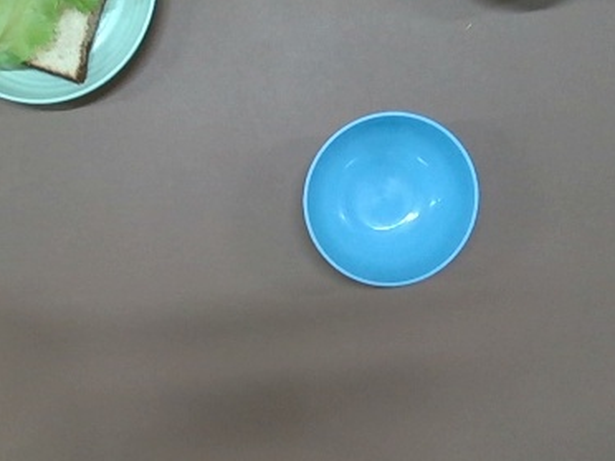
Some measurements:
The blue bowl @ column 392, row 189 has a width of 13 centimetres.
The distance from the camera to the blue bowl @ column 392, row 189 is 53 centimetres.
